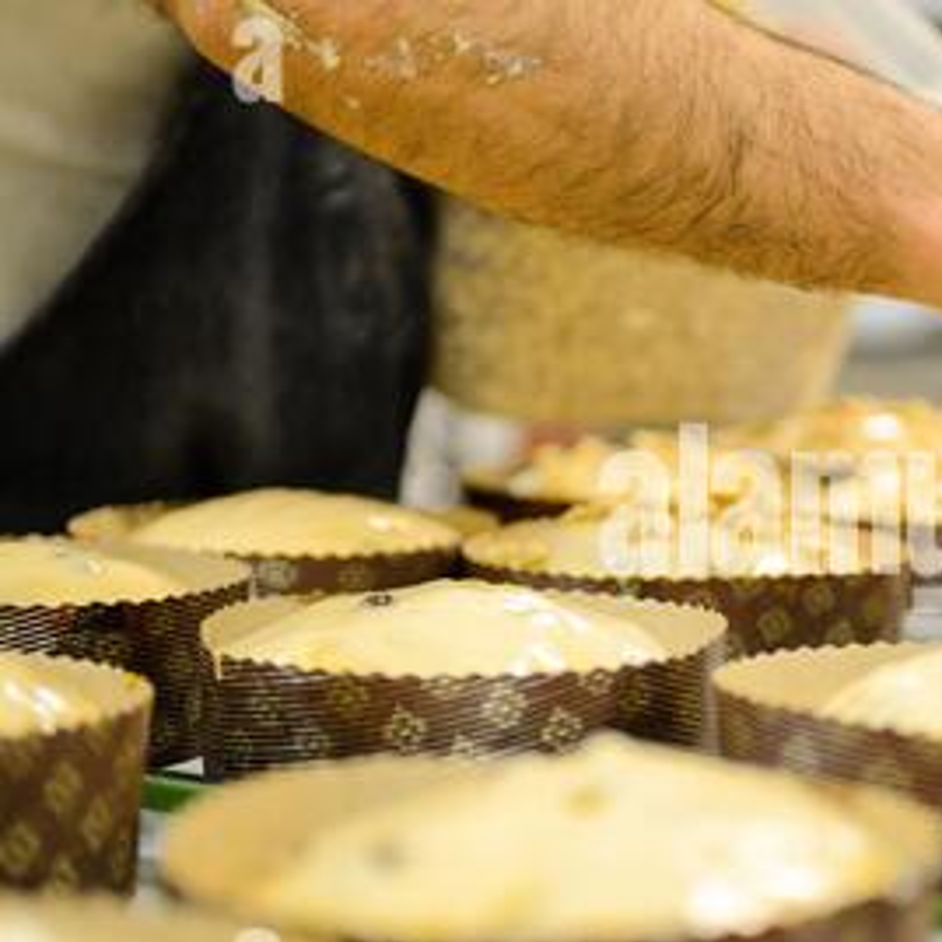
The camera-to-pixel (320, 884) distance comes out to 82.7 cm.
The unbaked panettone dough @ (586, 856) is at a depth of 81.8 cm.
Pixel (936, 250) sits 114.4 cm from the camera.
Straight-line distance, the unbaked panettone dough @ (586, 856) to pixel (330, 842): 6.4 cm.
